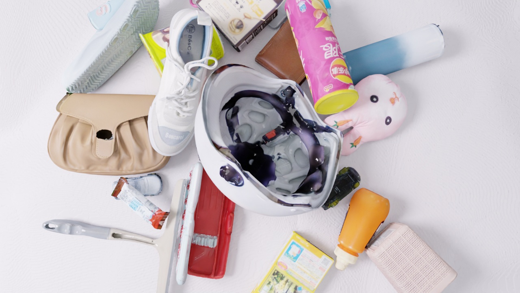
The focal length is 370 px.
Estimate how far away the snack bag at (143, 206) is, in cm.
63.3
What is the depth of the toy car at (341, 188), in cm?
67.3
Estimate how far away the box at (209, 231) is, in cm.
63.9
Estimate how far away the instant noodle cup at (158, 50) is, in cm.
67.0
